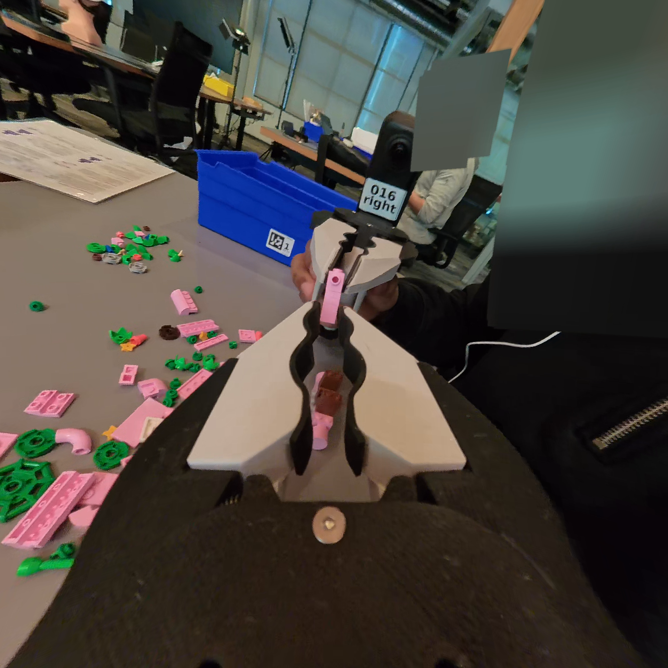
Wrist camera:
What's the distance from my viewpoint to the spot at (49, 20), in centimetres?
189.6
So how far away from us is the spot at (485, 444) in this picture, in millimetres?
68
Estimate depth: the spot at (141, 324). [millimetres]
249
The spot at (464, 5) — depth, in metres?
3.863
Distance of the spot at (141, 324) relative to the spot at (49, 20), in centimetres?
320.2
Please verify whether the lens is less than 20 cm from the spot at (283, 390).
Yes.
